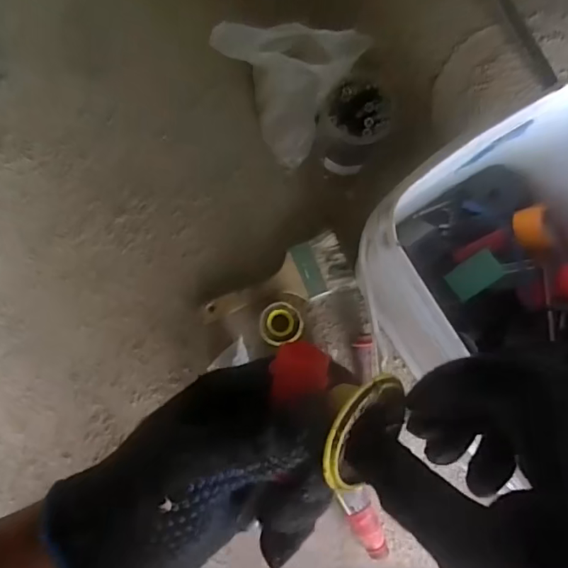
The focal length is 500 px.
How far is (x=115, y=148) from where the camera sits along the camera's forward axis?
652 millimetres

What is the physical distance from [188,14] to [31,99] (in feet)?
0.748

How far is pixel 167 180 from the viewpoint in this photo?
65.4 cm

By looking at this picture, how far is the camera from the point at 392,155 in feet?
2.151

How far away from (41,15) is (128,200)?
0.862 ft

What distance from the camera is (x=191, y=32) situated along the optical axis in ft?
2.114

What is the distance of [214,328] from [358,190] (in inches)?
10.01

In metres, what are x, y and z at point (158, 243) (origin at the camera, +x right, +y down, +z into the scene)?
(-0.159, -0.051, 0.643)

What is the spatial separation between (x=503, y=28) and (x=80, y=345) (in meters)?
0.688

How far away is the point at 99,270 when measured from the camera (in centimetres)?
63.2

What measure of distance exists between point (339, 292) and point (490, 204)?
0.680 feet

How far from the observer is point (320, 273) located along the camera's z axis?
0.639 m

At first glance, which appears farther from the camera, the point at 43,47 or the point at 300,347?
the point at 43,47

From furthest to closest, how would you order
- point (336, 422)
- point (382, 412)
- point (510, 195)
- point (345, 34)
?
point (510, 195)
point (345, 34)
point (382, 412)
point (336, 422)

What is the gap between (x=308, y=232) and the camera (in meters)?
0.643

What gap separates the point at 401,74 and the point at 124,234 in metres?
0.420

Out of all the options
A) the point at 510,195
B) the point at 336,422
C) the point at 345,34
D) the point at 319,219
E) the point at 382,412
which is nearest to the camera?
the point at 336,422

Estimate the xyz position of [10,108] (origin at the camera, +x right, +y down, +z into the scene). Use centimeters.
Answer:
(-34.9, -22.4, 64.4)

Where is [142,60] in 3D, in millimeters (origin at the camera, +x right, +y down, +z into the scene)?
(-182, -288, 651)

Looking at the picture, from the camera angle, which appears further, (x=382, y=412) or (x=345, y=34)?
(x=345, y=34)

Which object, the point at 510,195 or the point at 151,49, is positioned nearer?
the point at 510,195

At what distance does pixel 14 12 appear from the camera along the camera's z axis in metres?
0.647

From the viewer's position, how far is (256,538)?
0.615 metres
